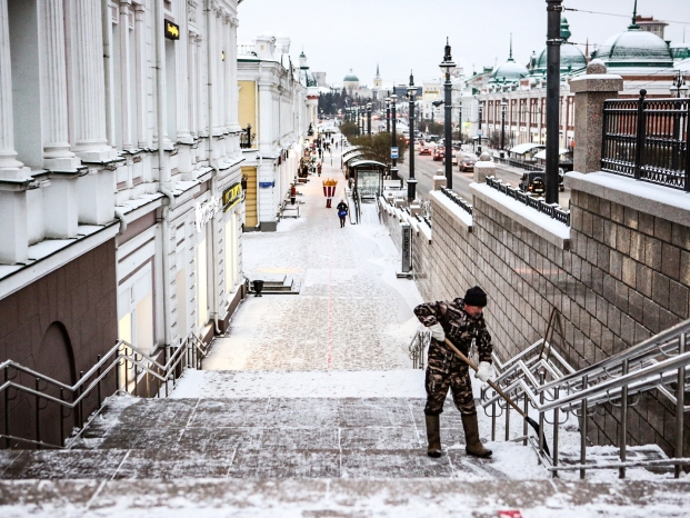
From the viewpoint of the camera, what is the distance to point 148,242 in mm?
13916

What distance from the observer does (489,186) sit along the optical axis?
53.3 ft

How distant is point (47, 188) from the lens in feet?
30.1

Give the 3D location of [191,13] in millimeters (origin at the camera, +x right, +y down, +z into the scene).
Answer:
(-2970, -4745, 18377)

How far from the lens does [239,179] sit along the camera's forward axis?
2511 centimetres

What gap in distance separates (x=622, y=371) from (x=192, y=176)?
39.2ft

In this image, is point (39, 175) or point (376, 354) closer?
point (39, 175)

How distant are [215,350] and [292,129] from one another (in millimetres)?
46159

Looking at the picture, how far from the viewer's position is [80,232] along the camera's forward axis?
9.70m

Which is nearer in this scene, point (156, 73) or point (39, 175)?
point (39, 175)

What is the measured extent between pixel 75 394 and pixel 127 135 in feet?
15.0

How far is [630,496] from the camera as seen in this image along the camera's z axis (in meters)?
4.70

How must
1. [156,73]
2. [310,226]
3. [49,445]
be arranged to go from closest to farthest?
[49,445], [156,73], [310,226]

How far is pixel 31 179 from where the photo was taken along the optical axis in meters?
8.24

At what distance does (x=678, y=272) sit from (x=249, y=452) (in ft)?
12.4

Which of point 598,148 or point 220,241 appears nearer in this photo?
point 598,148

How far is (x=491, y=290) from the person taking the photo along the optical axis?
15486mm

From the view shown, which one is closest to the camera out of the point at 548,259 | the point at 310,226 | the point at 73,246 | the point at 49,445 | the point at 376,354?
the point at 49,445

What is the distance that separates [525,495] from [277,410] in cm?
596

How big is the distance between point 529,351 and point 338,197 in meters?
46.8

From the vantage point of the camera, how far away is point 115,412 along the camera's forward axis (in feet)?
32.9

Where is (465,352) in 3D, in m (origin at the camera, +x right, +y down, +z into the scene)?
(0.93, 0.72, 7.31)

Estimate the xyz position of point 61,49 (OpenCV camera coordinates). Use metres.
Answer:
(-2.84, -2.10, 9.52)
